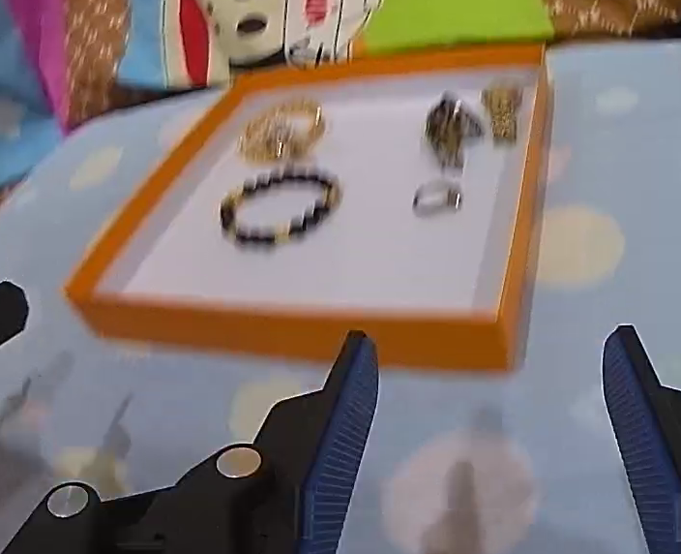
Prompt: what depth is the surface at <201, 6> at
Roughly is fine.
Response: ~50 cm.

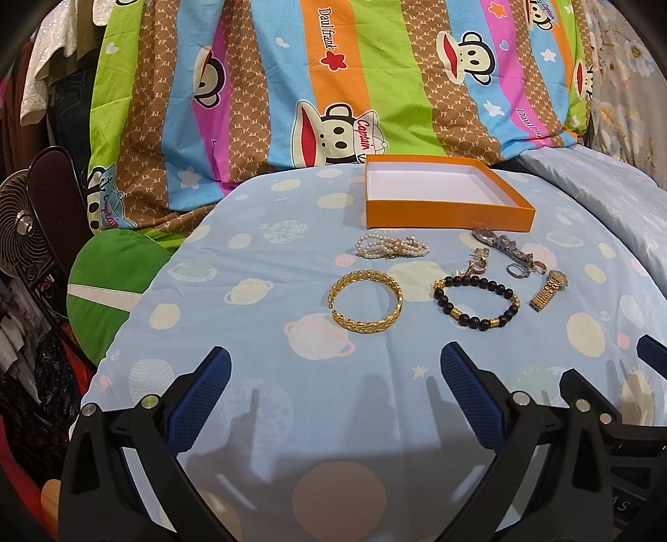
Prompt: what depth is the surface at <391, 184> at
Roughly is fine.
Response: ~37 cm.

